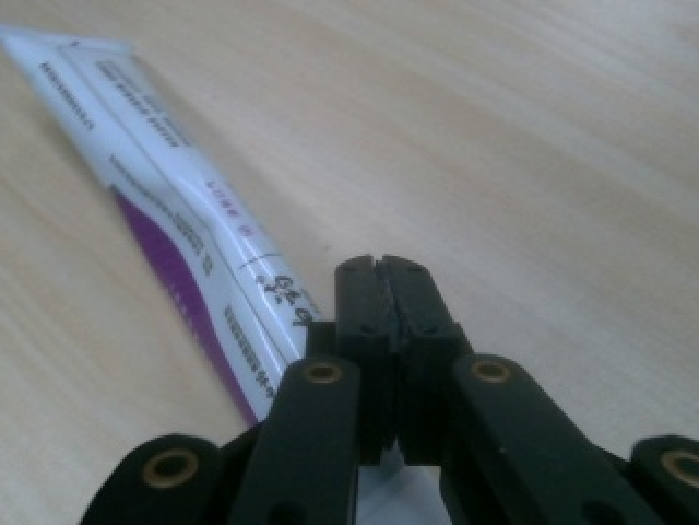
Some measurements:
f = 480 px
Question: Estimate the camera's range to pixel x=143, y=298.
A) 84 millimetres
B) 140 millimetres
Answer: B) 140 millimetres

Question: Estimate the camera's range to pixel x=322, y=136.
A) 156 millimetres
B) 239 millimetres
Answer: A) 156 millimetres

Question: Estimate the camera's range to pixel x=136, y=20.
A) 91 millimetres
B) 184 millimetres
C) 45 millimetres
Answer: B) 184 millimetres

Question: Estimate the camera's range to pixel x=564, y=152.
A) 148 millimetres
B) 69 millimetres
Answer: A) 148 millimetres

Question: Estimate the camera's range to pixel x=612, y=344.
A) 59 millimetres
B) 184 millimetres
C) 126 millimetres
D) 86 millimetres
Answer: C) 126 millimetres

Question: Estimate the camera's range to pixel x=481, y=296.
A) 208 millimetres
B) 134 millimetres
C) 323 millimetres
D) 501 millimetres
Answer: B) 134 millimetres

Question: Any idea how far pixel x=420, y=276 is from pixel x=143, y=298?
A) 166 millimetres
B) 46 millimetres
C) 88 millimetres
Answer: C) 88 millimetres

